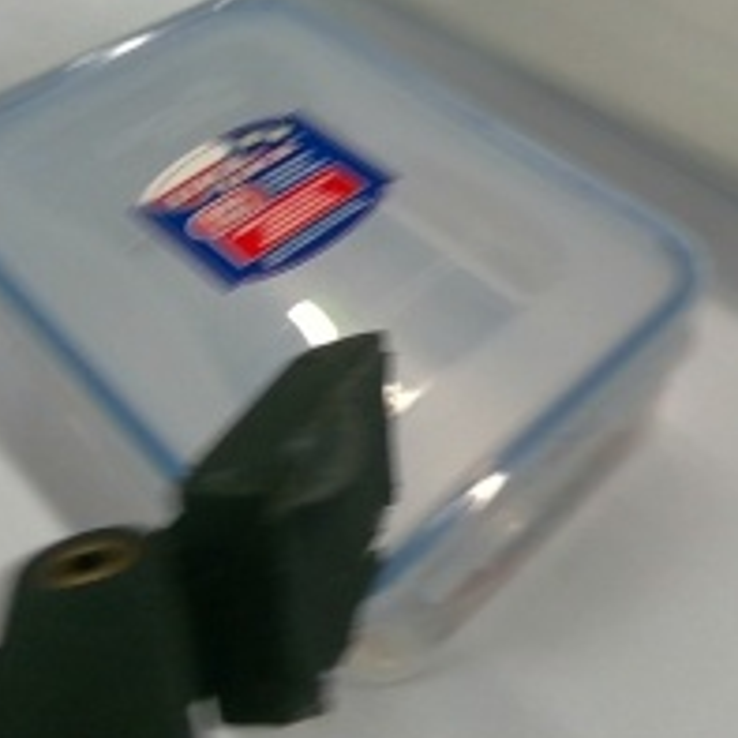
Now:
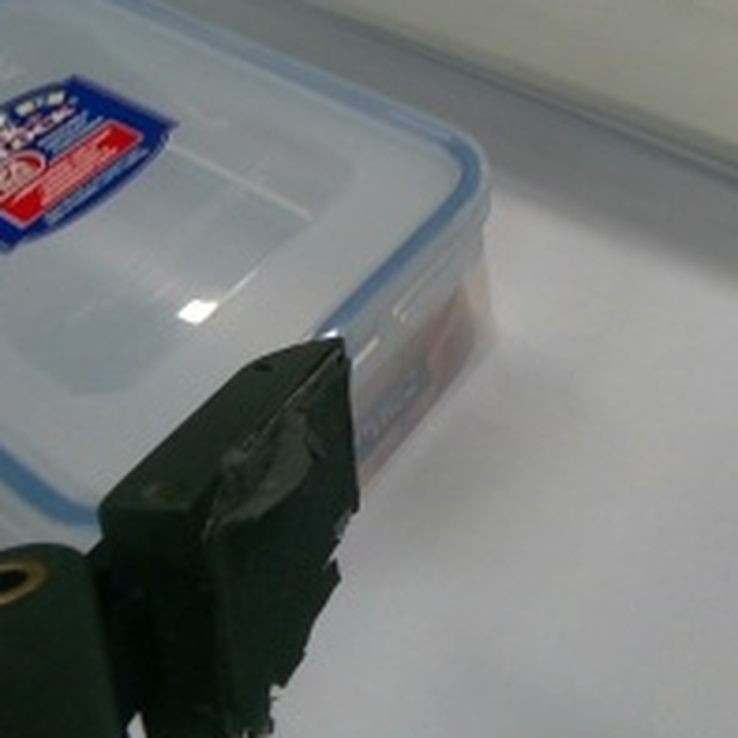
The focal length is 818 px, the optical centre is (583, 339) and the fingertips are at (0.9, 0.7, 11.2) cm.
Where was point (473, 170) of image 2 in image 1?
[688, 274]
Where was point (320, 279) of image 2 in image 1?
[532, 371]
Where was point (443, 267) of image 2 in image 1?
[652, 374]
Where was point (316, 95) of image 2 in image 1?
[531, 169]
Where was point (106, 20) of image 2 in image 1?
[326, 59]
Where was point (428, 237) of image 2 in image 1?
[643, 342]
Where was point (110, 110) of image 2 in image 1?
[333, 152]
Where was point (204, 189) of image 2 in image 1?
[416, 256]
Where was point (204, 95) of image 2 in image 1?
[422, 153]
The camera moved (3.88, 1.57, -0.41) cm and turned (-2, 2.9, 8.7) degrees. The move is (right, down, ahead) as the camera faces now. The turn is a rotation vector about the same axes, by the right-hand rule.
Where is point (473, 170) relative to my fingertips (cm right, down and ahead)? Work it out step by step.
Same point in image 1: (688, 274)
Lens distortion: small
With the camera's turn undone = (688, 274) rotated by (2, -2.9, -8.7) degrees = (633, 234)
Disparity in x = 633 - 473 = 160 px
Pixels from centre = 633 - 583 = 50 px
Depth = (focal length * move right - pixels from centre * move ahead) / disparity = (818 * 3.88 - 50 * (-0.41)) / 160 = (3173.84 - (-20.5)) / 160 = 3194.34 / 160 = 20.0 cm
Right of the camera = (x - centre x) * depth / focal length = (473 - 583) * 20.0 / 818 = -2.7 cm
Down from the camera = (y - centre y) * depth / focal length = (170 - 339) * 20.0 / 818 = -4.1 cm
Offset = (right, down, depth) - fingertips = (-2.7, -4.1, 20.0) - (0.9, 0.7, 11.2) = (-3.6, -4.8, 8.8) cm
Between the fingers? no
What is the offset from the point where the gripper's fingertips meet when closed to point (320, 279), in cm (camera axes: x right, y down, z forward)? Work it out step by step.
Same point in image 1: (532, 371)
Lens distortion: small
With the camera's turn undone = (532, 371) rotated by (2, -2.9, -8.7) degrees = (494, 353)
Disparity in x = 494 - 320 = 174 px
Pixels from centre = 494 - 583 = -89 px
Depth = (focal length * move right - pixels from centre * move ahead) / disparity = (818 * 3.88 - (-89) * (-0.41)) / 174 = (3173.84 - 36.49) / 174 = 3137.35 / 174 = 18.0 cm
Right of the camera = (x - centre x) * depth / focal length = (320 - 583) * 18.0 / 818 = -5.8 cm
Down from the camera = (y - centre y) * depth / focal length = (279 - 339) * 18.0 / 818 = -1.3 cm
Offset = (right, down, depth) - fingertips = (-5.8, -1.3, 18.0) - (0.9, 0.7, 11.2) = (-6.7, -2.0, 6.8) cm
Between the fingers? no
